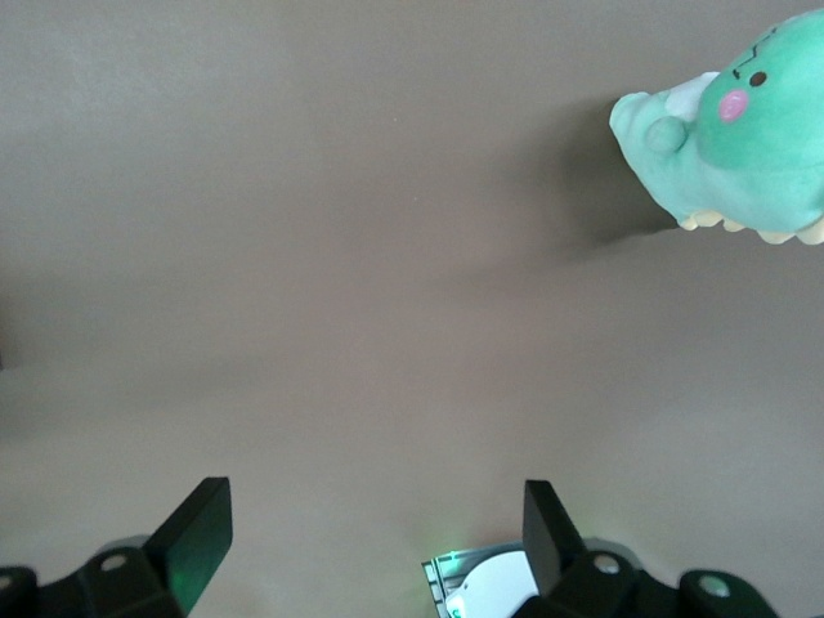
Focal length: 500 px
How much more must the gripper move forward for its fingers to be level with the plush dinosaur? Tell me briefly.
That'd be 0.157 meters.
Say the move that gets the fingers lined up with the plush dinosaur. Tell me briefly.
Adjust 0.204 meters right and 0.143 meters up.
